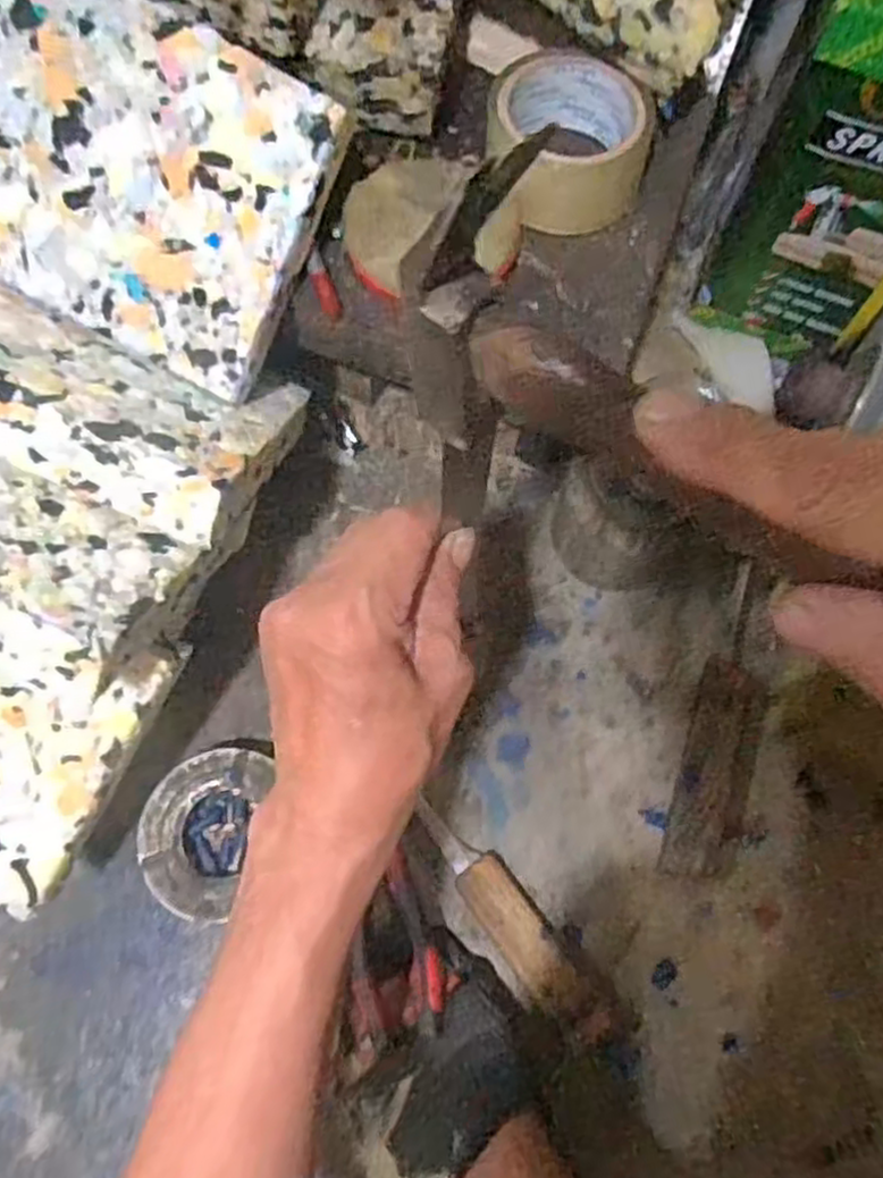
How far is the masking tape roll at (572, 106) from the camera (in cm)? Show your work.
Edges: (570, 49), (570, 236)
Real size ≈ 11.6 cm
Size in pixels = 236 − 49 = 187 px
Focal length ≈ 820 px
Depth = focal length × real size / size in pixels = 820 × 11.6 / 187 = 50.9 cm
